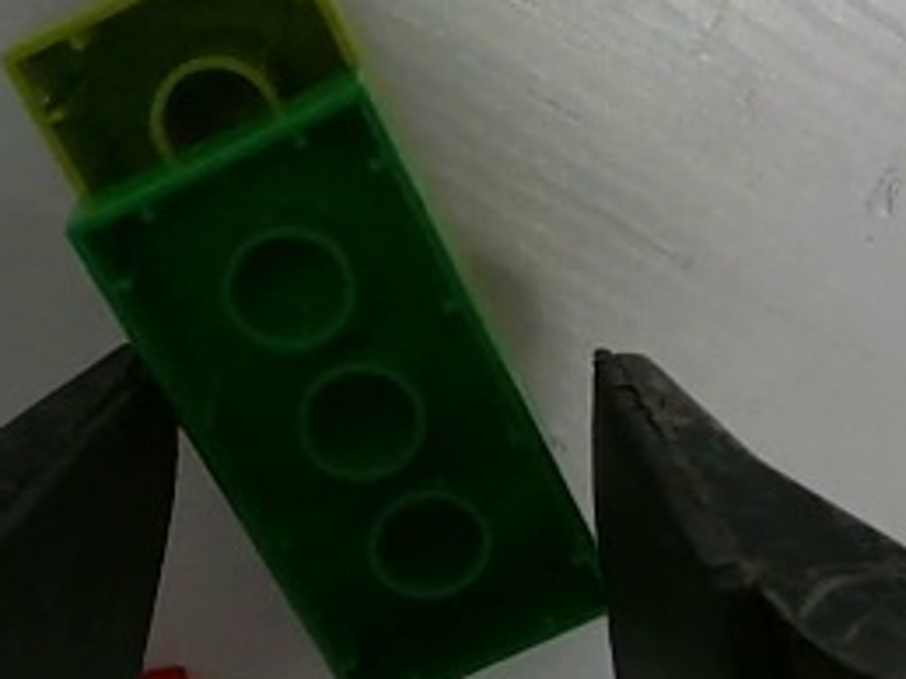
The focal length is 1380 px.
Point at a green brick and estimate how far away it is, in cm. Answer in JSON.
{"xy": [281, 281], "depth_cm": 13.2}
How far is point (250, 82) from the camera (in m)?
0.135
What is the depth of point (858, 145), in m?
0.167
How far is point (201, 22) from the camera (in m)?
0.136
